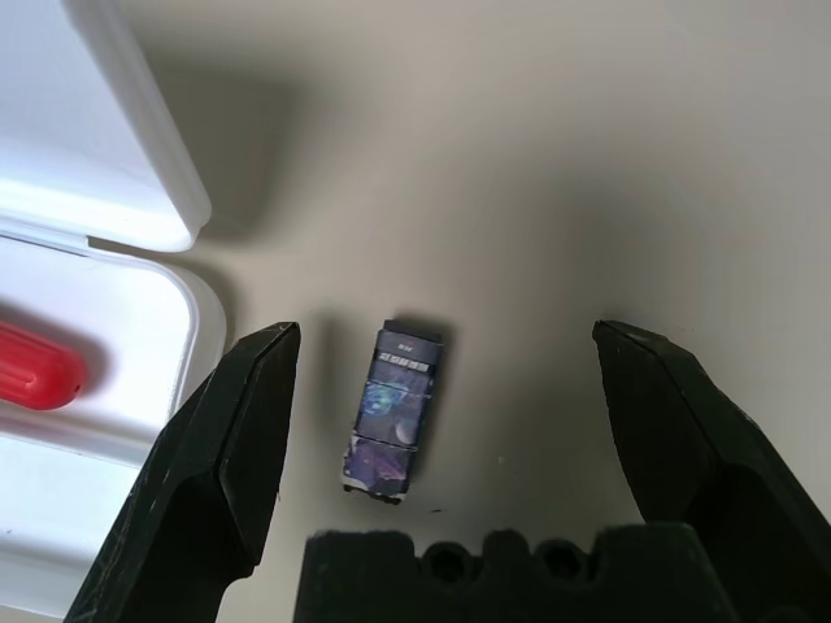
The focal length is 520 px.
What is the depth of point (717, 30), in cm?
12.8
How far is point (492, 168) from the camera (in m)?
0.131
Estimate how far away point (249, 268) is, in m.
0.134
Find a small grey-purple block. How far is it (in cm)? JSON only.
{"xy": [392, 405], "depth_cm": 12.2}
